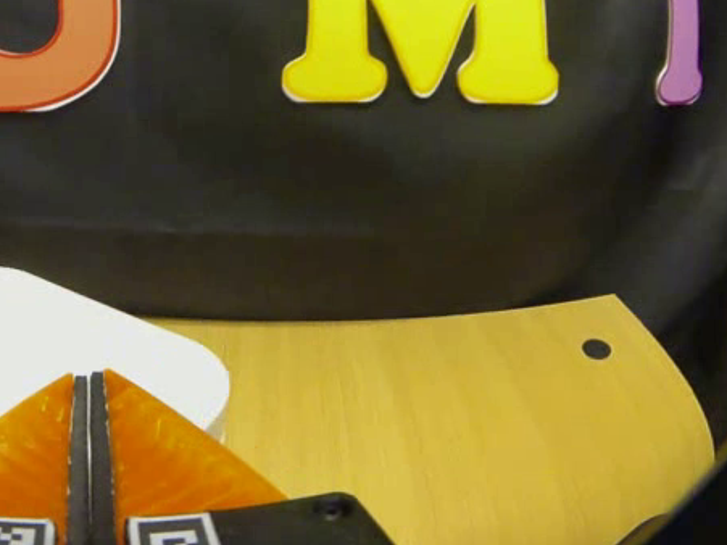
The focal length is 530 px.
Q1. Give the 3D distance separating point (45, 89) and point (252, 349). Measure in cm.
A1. 41.8 cm

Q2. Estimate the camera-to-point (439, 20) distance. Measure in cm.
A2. 50.5 cm

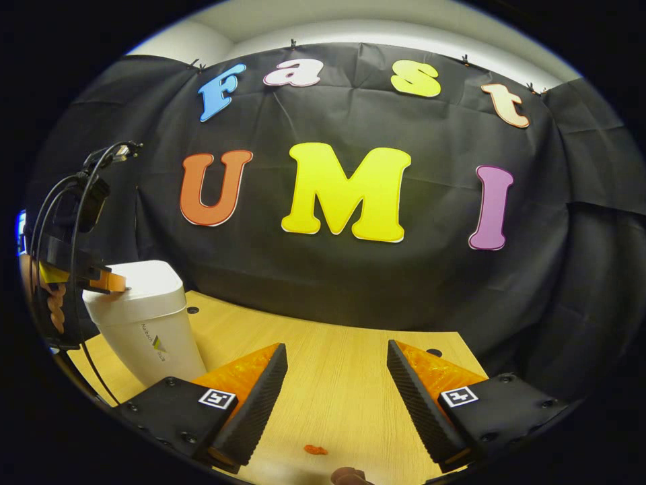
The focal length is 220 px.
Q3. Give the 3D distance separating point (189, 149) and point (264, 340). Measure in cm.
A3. 88.7 cm

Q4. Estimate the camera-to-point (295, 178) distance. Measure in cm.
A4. 63.7 cm

